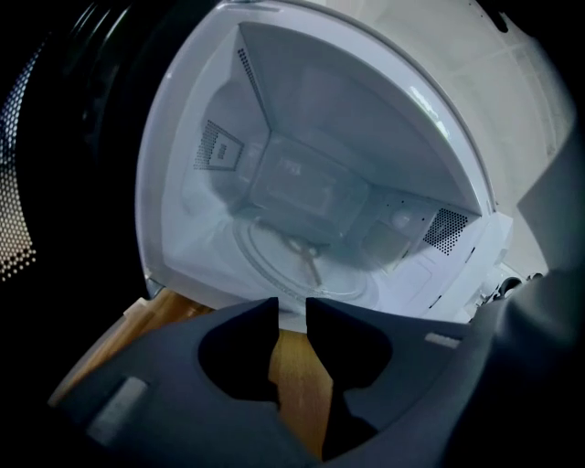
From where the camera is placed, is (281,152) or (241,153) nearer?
(241,153)

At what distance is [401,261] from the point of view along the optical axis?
6.96 inches

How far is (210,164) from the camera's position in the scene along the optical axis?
0.498 feet

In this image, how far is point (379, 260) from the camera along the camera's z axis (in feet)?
0.707

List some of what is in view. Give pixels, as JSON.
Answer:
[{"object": "turntable plate", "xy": [303, 268]}]

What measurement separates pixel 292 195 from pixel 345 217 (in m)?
0.144

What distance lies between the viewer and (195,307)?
10.5 centimetres

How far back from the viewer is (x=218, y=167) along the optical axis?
6.83 inches

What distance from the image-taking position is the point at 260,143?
0.253 m

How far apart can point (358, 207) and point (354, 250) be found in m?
0.113

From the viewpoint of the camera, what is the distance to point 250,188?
30.7 centimetres

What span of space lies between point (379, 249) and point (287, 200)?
0.227 m

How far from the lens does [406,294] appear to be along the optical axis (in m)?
0.155

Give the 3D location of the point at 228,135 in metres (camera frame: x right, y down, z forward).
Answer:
(-0.088, -0.133, 0.156)

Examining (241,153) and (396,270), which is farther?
(241,153)

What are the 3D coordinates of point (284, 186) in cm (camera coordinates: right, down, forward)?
(-2.1, -10.8, 31.7)

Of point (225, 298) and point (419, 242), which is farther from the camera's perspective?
point (419, 242)

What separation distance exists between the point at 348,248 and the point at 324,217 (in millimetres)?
97
